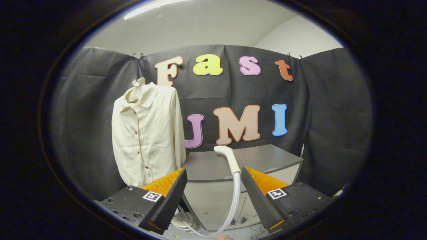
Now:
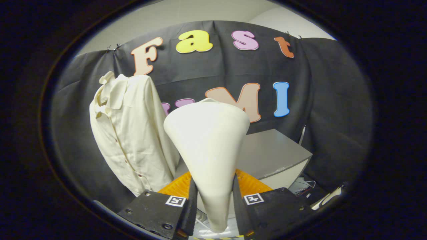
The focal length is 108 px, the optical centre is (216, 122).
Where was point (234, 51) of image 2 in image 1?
[239, 76]
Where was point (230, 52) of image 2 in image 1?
[236, 76]
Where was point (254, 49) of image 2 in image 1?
[257, 74]
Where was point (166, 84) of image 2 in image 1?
[182, 99]
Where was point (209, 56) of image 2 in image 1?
[219, 79]
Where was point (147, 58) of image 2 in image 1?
[168, 74]
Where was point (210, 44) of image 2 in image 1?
[221, 69]
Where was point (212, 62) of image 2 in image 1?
[221, 85]
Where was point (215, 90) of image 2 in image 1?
[222, 109]
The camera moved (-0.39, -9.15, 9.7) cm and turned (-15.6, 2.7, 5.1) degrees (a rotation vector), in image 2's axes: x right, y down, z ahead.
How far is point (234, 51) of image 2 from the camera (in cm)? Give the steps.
Match in image 1: (239, 76)
Lens distortion: too large to triangulate
Depth by eye ~ 52.1 cm
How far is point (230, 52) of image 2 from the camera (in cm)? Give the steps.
Match in image 1: (236, 76)
Lens distortion: too large to triangulate
Depth by eye ~ 52.1 cm
